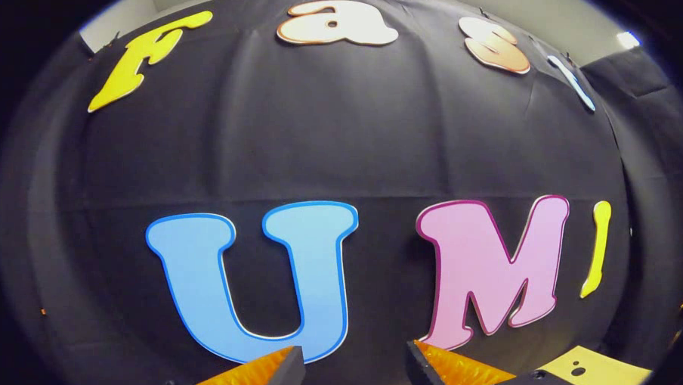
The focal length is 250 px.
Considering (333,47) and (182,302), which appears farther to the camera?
(333,47)

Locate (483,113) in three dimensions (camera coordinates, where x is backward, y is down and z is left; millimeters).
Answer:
(-352, -168, -243)

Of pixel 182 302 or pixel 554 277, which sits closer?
pixel 182 302

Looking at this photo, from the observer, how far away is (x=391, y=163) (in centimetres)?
33.2

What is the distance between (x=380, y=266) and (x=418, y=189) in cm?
13.6

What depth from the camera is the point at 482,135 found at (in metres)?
0.347

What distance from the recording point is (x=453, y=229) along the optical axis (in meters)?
0.327

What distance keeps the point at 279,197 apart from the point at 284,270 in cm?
11.5

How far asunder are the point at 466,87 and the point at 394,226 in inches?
12.29

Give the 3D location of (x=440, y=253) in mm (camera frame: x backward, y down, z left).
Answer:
(-324, 100, -146)

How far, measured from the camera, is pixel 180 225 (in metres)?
0.299

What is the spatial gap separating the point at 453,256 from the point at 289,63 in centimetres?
43.0

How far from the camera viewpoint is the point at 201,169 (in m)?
0.311

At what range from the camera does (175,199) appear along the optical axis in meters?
0.304

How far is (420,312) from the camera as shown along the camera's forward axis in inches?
12.59

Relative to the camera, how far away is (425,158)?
33.7cm

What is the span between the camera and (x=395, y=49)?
0.351 meters

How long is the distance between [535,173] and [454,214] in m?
0.222

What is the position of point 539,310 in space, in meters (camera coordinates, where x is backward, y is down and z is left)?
(-0.328, 0.272, -0.431)

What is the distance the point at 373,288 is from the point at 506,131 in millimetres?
386
